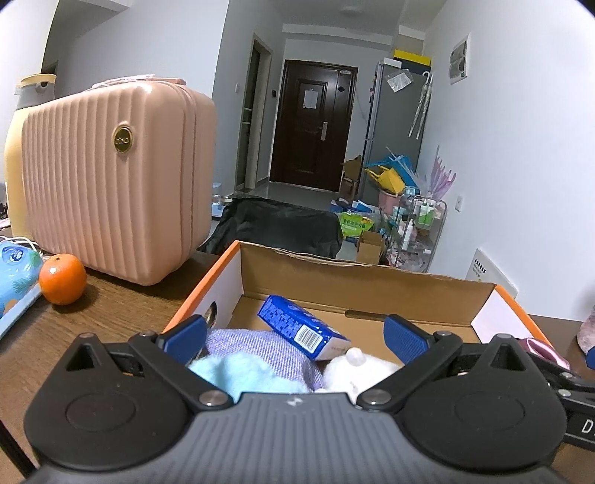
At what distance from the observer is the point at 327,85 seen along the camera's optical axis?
391.6 centimetres

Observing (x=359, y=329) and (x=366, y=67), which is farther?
(x=366, y=67)

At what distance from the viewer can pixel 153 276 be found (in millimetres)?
282

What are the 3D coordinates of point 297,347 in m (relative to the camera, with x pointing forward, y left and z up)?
(0.219, -0.001, -0.081)

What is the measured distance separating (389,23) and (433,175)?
2.542m

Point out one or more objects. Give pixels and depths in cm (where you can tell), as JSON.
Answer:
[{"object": "lilac knit cloth", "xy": [256, 349]}, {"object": "blue tissue pack", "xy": [301, 326], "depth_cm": 22.4}, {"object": "pink ribbed case", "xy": [115, 178], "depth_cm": 23.7}, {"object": "white plush", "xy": [356, 369], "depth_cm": 17.6}, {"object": "orange", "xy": [63, 279], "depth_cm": 22.4}]

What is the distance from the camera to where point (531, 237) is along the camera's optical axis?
747 millimetres

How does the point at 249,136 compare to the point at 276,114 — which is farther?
the point at 276,114

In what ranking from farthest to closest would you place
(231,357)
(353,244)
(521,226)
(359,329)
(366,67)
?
(366,67) → (353,244) → (521,226) → (359,329) → (231,357)

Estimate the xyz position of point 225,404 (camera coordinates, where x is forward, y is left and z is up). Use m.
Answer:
(0.058, 0.017, -0.037)

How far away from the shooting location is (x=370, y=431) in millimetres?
47

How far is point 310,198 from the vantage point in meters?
4.037

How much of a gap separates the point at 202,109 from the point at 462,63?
201.6cm

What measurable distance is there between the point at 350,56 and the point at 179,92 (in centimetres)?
455.4

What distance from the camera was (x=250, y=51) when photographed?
104.13 inches

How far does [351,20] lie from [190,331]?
4350 mm

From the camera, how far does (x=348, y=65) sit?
12.094 feet

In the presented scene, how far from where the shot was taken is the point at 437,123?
1.978 m
